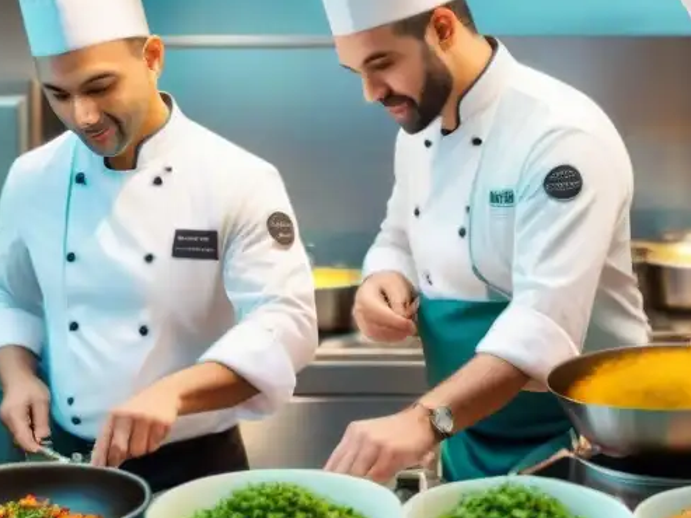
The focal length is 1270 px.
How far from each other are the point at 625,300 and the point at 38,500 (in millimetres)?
1221

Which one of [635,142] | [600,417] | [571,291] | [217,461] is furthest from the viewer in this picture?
[635,142]

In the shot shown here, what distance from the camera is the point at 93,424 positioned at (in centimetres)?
252

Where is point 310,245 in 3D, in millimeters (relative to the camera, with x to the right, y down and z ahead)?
(-113, -45, 4178)

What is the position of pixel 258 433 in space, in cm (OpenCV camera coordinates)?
(-23, 47, 347)

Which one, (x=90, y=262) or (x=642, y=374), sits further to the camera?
(x=90, y=262)

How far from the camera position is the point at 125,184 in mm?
2461

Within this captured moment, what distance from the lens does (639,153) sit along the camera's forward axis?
13.3 ft

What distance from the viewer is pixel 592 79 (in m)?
4.04

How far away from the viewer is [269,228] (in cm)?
241

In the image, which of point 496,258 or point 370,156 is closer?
point 496,258

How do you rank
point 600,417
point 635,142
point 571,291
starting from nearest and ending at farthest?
point 600,417 → point 571,291 → point 635,142

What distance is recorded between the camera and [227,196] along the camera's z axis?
7.99ft

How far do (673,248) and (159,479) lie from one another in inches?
75.4

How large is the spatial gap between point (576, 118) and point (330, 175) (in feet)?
6.51

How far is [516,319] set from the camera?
2.07 metres

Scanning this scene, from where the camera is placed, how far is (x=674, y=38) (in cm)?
399

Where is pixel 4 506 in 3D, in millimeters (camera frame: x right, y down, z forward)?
(-406, 295, 1582)

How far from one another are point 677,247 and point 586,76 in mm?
654

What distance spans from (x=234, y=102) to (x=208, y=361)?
6.79 feet

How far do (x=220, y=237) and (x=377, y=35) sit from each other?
495mm

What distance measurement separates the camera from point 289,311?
2328 mm

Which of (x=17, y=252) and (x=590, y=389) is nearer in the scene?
(x=590, y=389)
